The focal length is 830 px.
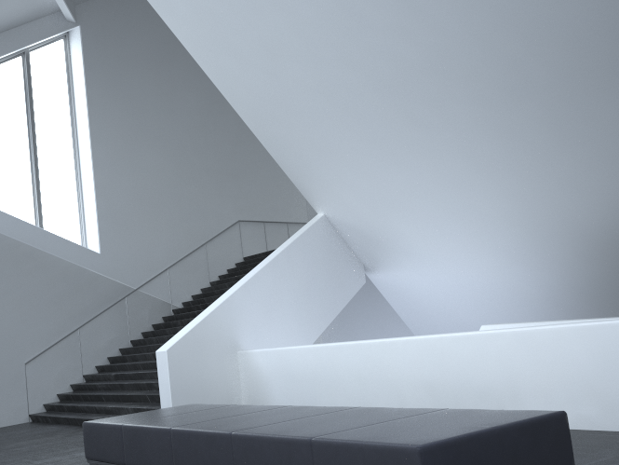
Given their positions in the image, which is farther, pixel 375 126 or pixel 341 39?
pixel 375 126

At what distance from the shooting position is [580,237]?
12.6 m

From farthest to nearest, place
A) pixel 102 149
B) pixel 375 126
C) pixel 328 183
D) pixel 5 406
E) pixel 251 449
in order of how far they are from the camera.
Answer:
pixel 102 149, pixel 5 406, pixel 328 183, pixel 375 126, pixel 251 449

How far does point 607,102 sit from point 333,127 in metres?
5.35

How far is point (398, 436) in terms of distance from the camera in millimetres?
5697

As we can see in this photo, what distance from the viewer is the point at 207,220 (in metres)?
23.3

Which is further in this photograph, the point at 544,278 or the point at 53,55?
the point at 53,55

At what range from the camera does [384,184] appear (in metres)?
14.8

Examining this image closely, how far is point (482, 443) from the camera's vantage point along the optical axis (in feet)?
18.1

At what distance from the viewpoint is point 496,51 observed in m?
9.95

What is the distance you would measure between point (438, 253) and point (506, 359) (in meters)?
6.74

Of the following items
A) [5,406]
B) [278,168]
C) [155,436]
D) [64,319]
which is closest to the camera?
[155,436]

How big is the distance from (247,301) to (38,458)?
4641 millimetres

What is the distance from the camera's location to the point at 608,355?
8.38m

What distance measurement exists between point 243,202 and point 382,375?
46.2ft

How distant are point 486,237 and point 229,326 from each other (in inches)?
184

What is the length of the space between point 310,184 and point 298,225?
984 cm

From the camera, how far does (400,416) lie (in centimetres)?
682

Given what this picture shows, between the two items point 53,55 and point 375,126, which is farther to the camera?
point 53,55

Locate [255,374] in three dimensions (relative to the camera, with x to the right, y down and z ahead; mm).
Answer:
(-900, 2352, 13724)

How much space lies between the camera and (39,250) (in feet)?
61.6

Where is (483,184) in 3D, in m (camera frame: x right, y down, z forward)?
(2.69, -0.73, 12.86)

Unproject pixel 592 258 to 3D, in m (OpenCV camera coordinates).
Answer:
(4.37, 0.40, 12.92)
